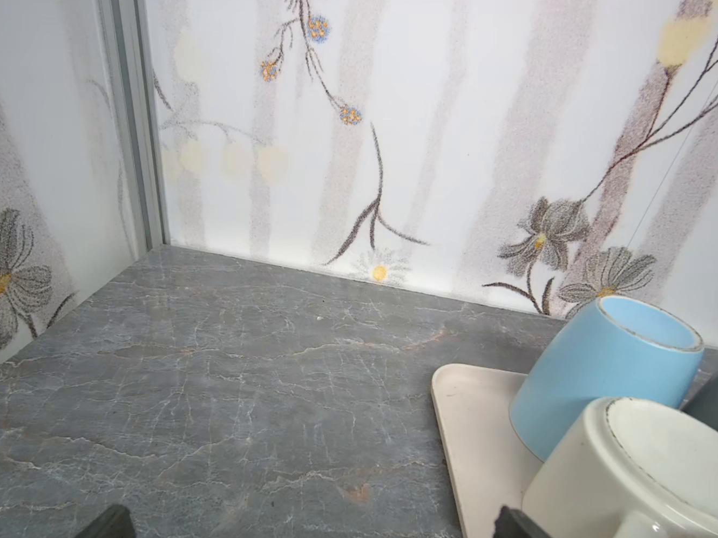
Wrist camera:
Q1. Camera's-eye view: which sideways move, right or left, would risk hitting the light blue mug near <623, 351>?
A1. right

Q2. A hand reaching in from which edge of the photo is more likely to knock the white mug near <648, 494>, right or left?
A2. right

